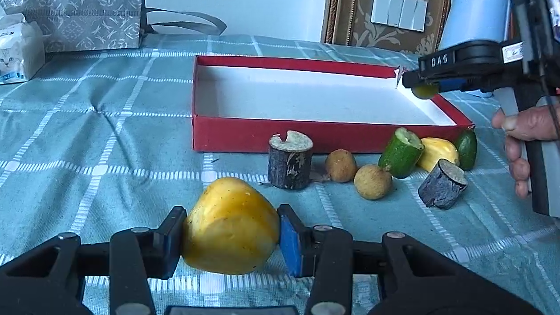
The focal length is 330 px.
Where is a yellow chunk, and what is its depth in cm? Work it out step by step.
Position in the image: (231, 230)
Edges: (205, 270), (258, 192)
Size in pixels = sqrt((258 - 205)**2 + (270 - 192)**2) = 94 px
Physical size ~ 3.9 cm
Distance from the camera = focal length * physical size / size in pixels = 330 * 3.9 / 94 = 13.7 cm
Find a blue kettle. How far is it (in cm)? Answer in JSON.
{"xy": [478, 14], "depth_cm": 48.5}
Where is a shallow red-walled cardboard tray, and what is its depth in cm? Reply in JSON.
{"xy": [246, 99], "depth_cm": 39.5}
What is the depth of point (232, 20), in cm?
82.6
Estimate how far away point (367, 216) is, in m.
0.233
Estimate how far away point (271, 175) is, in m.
0.257
